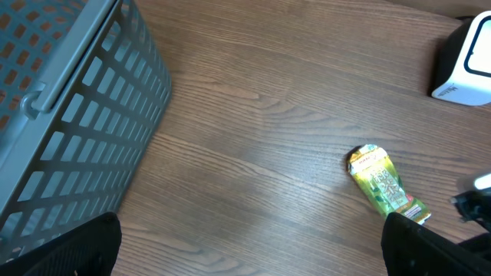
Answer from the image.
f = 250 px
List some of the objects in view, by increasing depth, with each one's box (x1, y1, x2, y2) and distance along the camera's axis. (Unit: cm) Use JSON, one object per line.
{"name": "gray plastic basket", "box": [0, 0, 170, 264], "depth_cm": 21.7}
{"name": "white and black device", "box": [432, 11, 491, 106], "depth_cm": 38.1}
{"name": "green snack packet", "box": [348, 144, 431, 225], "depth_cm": 39.2}
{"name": "black plastic part", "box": [433, 20, 473, 90], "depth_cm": 41.3}

